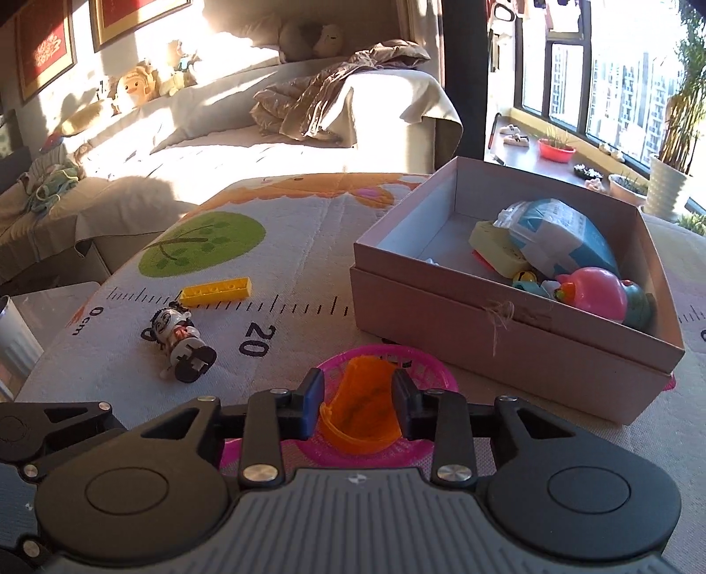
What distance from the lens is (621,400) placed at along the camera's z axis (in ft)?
0.446

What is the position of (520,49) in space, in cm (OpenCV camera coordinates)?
(193.9, -294.8, 272.1)

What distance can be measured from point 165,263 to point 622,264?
1.557ft

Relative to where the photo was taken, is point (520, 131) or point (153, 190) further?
point (520, 131)

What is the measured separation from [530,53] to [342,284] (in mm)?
4161

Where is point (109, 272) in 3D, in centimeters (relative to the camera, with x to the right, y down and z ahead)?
(-106.3, -10.6, 111.3)

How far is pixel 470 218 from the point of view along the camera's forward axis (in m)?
0.326

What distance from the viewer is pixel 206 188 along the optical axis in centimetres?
90.7

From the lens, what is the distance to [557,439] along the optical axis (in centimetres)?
6.1

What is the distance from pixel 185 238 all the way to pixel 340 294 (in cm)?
22.6

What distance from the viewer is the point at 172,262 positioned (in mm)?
316

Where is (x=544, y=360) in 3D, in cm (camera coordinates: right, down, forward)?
(9.9, 3.3, 15.3)

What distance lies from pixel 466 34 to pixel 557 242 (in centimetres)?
128.5

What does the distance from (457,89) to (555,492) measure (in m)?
1.435

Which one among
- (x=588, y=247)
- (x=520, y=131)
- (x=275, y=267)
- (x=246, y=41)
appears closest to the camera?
(x=588, y=247)

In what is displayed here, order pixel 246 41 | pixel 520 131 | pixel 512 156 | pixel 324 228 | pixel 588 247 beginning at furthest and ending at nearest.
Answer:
1. pixel 520 131
2. pixel 512 156
3. pixel 246 41
4. pixel 324 228
5. pixel 588 247

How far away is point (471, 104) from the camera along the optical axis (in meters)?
1.200

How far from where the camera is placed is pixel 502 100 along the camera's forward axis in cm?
318.5

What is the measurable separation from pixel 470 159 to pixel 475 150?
50.37 inches

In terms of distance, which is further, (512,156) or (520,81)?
(520,81)

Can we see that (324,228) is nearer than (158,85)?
Yes

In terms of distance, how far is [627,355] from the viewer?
0.122 m

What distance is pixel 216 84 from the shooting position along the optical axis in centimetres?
118.6
